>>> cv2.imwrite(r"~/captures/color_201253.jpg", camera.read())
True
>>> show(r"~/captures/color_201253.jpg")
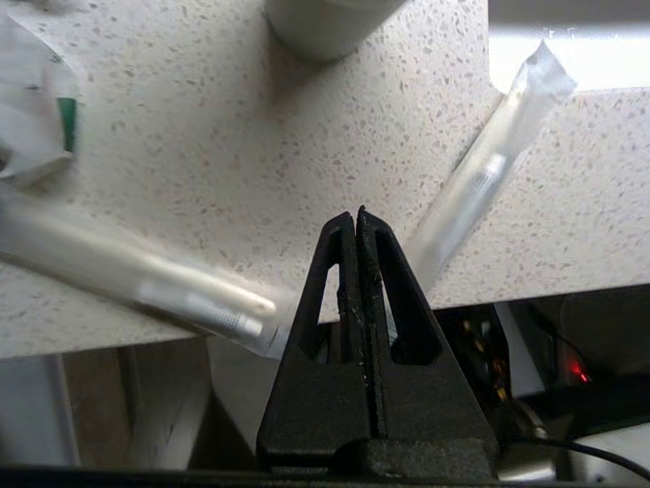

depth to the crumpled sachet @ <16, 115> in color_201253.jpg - 0.205 m
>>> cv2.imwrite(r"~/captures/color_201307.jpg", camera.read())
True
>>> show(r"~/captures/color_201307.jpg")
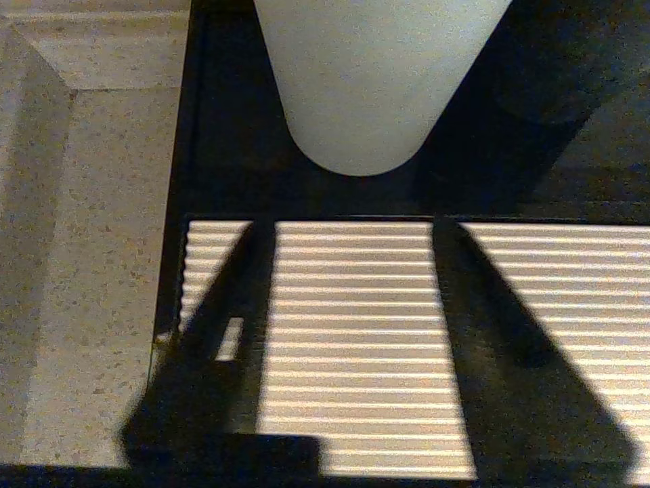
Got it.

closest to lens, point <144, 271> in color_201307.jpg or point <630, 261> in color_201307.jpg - Point <630, 261> in color_201307.jpg
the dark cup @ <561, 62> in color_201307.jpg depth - 0.167 m
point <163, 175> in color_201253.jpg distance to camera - 0.250 m
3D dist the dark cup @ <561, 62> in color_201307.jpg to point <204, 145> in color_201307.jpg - 0.147 m
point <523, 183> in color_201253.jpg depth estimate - 0.278 m
